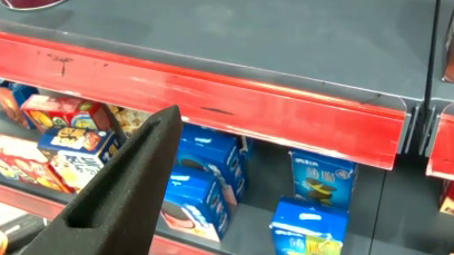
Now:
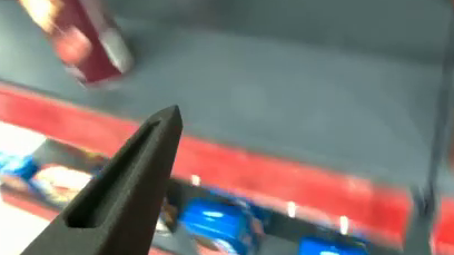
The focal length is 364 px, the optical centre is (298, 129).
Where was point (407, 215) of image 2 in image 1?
[401, 139]
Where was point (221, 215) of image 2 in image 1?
[189, 178]
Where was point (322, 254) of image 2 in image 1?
[300, 216]
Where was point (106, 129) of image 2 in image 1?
[43, 55]
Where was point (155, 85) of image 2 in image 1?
[105, 7]
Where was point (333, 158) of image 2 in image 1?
[314, 75]
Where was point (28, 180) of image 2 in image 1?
out of view
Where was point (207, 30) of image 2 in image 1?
out of view
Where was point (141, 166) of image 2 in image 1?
on the gripper
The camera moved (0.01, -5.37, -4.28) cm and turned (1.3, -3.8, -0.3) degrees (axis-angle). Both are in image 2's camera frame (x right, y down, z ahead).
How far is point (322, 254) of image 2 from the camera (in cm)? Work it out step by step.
Same point in image 1: (300, 216)
Lens distortion: small
Without the rotation = (300, 216) rotated by (-1.3, 3.8, 0.3) degrees = (324, 225)
Parallax in y = 225 - 254 = -29 px
Pixels from centre = 225 - 129 = 96 px
Depth = (focal length * move down - pixels from centre * move ahead) / parallax = (364 * (-5.37) - 96 * (-4.28)) / (-29) = (-1954.68 - (-410.88)) / (-29) = -1543.8 / (-29) = 53.2 cm
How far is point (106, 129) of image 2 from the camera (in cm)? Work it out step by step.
Same point in image 1: (43, 55)
Lens distortion: small
Without the rotation = (43, 55) rotated by (-1.3, 3.8, 0.3) degrees = (79, 65)
Parallax in y = 65 - 129 = -64 px
Pixels from centre = 65 - 129 = -64 px
Depth = (focal length * move down - pixels from centre * move ahead) / parallax = (364 * (-5.37) - (-64) * (-4.28)) / (-64) = (-1954.68 - 273.92) / (-64) = -2228.6 / (-64) = 34.8 cm
